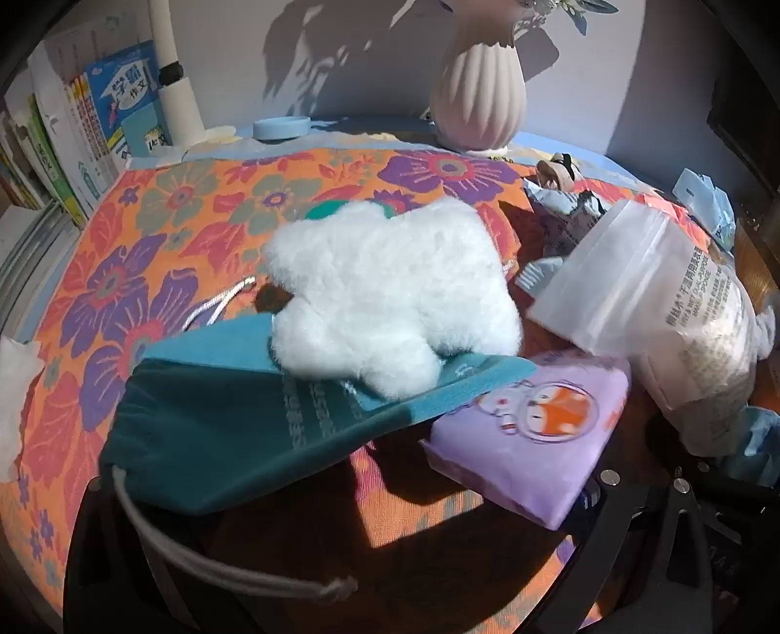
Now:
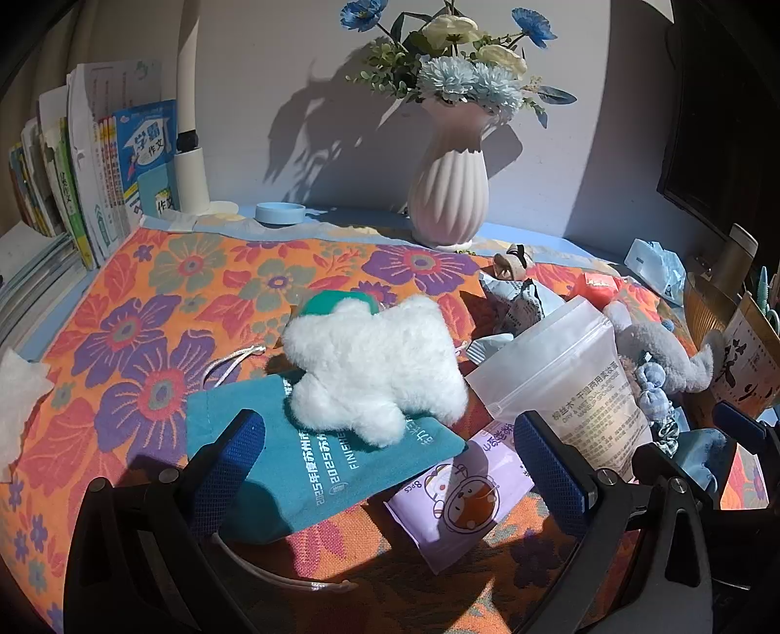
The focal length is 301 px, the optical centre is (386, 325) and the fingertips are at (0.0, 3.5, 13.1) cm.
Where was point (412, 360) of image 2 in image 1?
[449, 273]
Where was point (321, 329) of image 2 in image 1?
[315, 233]
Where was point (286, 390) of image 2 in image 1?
[273, 327]
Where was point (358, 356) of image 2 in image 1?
[368, 266]
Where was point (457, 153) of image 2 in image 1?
[486, 47]
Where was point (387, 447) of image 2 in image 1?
[414, 398]
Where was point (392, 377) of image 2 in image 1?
[420, 297]
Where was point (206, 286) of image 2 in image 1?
[194, 216]
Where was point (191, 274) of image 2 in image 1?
[179, 206]
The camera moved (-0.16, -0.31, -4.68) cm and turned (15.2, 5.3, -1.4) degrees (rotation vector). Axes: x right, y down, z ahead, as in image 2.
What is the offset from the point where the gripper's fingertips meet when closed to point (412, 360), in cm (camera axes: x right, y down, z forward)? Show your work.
Same point in image 1: (449, 273)
Lens distortion: small
With the camera's turn undone = (449, 273) rotated by (-15.2, -5.3, 1.4) degrees = (420, 355)
Disparity in x = 420 − 412 = 8 px, too small to triangulate
Depth ≈ 14.1 cm
Right of the camera = (x − centre x) × depth ÷ focal length = (412 − 386) × 14.1 ÷ 301 = 1.2 cm
Down from the camera = (y − centre y) × depth ÷ focal length = (360 − 325) × 14.1 ÷ 301 = 1.6 cm
From the fingertips = (right, down, depth) − fingertips = (1.2, 1.6, 14.1) − (0.0, 3.5, 13.1) = (1.2, -1.9, 1.0) cm
Would the fingertips close on that exact spot? maybe
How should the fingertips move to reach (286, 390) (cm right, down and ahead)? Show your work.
Same point in image 1: (273, 327)
Lens distortion: small
With the camera's turn undone = (273, 327) rotated by (-15.2, -5.3, 1.4) degrees = (234, 407)
Disparity in x = 234 − 286 = -52 px
Pixels from centre = 234 − 386 = -152 px
Depth = (focal length × move right − pixels from centre × move ahead) ÷ disparity = (301 × (-0.16) − (-152) × (-4.68)) ÷ (-52) = (-48.16 − 711.36) ÷ (-52) = -759.52 ÷ (-52) = 14.6 cm
Right of the camera ≈ -5.2 cm
Down from the camera ≈ 3.3 cm
From the fingertips = (right, down, depth) − fingertips = (-5.2, 3.3, 14.6) − (0.0, 3.5, 13.1) = (-5.2, -0.2, 1.5) cm
Would the fingertips close on that exact spot? no
